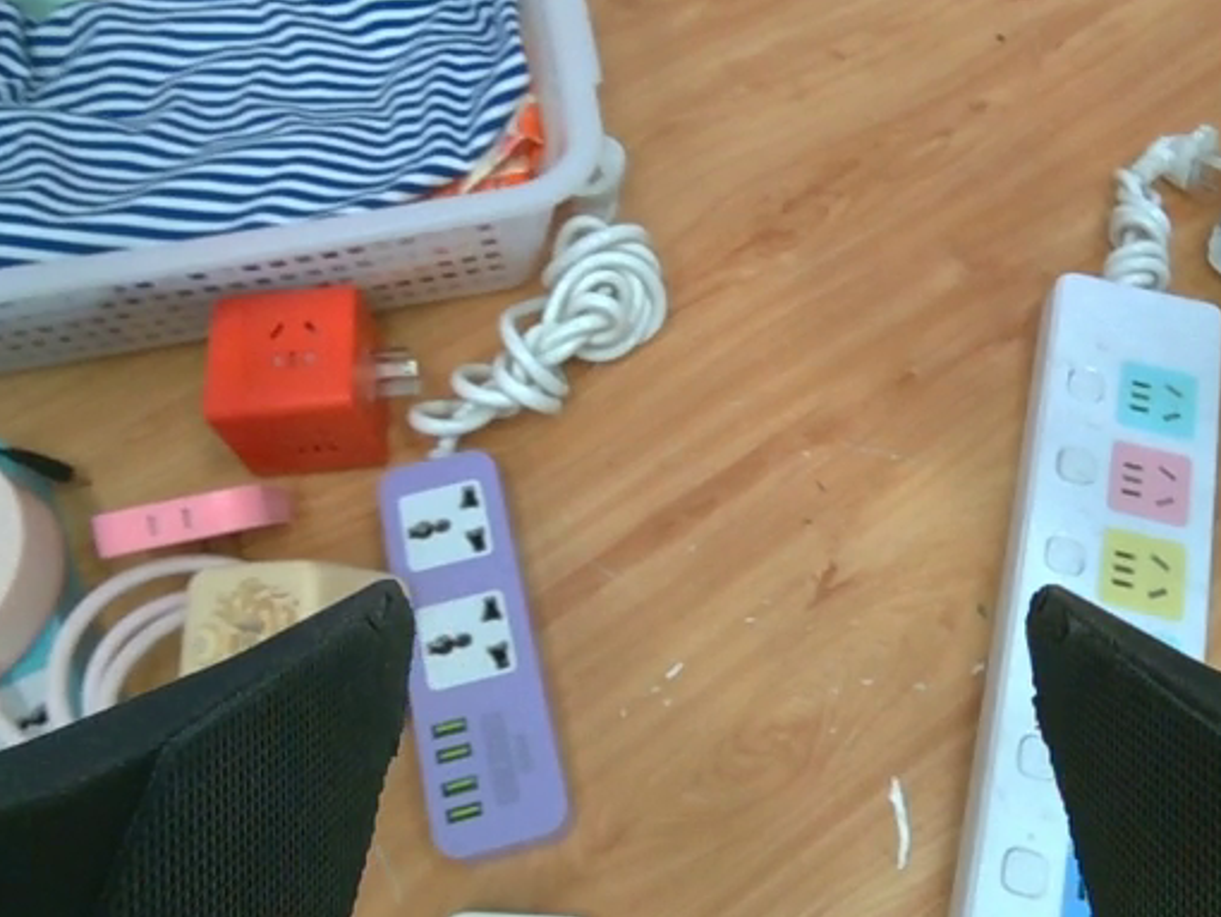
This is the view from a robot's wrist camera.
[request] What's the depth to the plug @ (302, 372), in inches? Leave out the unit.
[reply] 16.2
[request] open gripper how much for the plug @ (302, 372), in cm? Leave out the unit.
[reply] 8.5
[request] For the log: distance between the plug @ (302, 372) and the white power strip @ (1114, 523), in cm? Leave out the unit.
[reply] 33.5
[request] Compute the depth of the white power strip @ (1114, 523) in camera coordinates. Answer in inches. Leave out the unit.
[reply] 16.7
